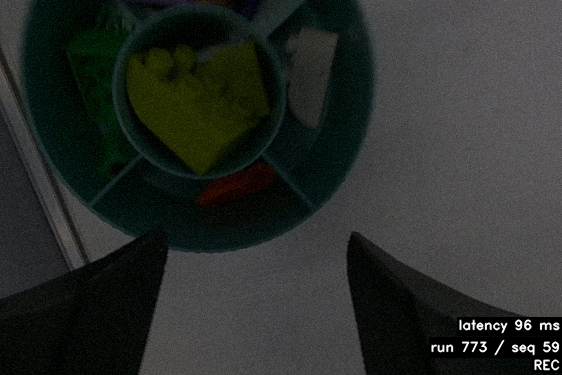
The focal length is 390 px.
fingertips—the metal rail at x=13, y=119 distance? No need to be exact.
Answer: 9 inches
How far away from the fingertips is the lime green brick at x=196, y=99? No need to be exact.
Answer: 2 inches
